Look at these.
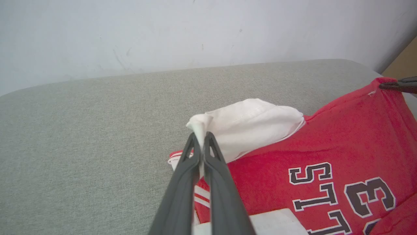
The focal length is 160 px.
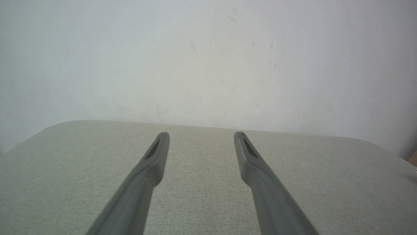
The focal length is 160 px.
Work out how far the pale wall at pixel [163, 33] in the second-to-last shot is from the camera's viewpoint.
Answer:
Approximately 18.2 inches.
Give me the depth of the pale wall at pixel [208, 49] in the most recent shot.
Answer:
Approximately 21.4 inches.
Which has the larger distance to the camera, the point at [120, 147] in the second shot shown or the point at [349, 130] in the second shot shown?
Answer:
The point at [349, 130] in the second shot shown.
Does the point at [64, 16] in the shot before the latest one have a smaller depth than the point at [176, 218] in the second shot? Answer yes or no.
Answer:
No.
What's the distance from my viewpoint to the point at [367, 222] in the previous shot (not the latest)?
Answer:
Approximately 7.4 inches.
